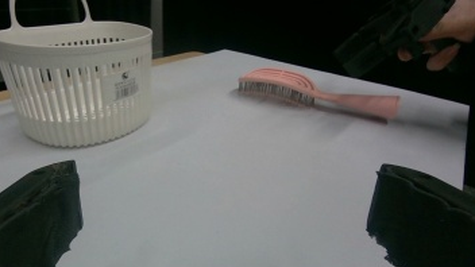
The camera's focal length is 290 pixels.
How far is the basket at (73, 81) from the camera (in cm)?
27.4
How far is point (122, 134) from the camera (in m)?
0.322
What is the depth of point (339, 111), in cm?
42.9
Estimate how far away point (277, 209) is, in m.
0.240
